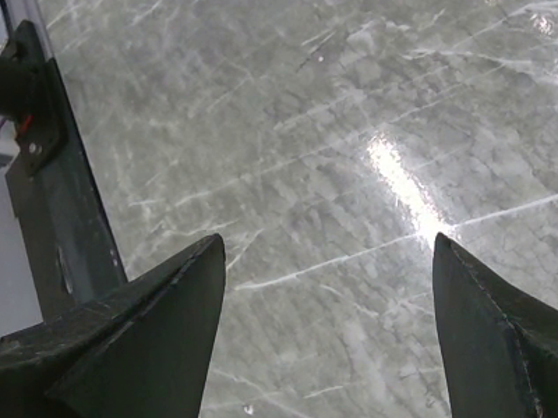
which one closer to camera, the point at (539, 411) or the point at (350, 279)?

The point at (539, 411).

which one closer to camera, the point at (274, 243) or the point at (541, 311)?

The point at (541, 311).

which one closer to camera, the point at (505, 89) or the point at (134, 46)?

The point at (505, 89).

